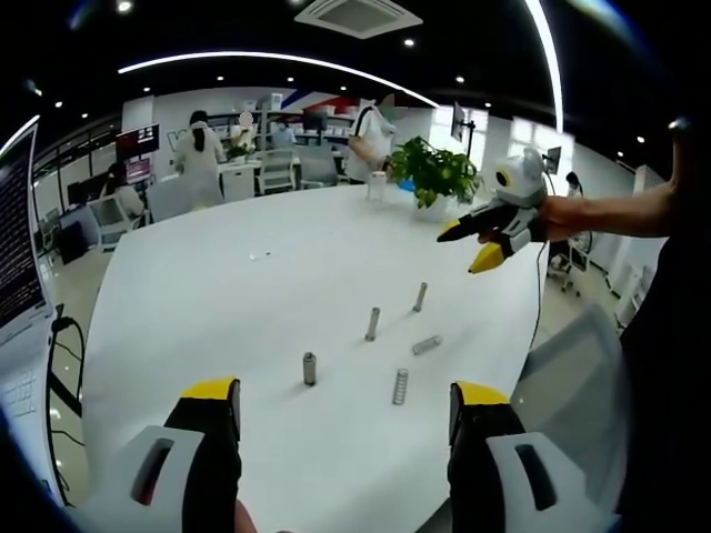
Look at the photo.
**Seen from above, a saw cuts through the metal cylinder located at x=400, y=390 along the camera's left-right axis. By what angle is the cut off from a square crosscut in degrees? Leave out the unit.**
10

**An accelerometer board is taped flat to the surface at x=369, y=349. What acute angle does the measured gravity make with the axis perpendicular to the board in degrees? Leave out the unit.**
0

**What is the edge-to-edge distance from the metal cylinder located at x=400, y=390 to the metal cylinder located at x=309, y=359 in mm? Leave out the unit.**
97

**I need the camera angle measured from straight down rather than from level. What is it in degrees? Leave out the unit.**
60

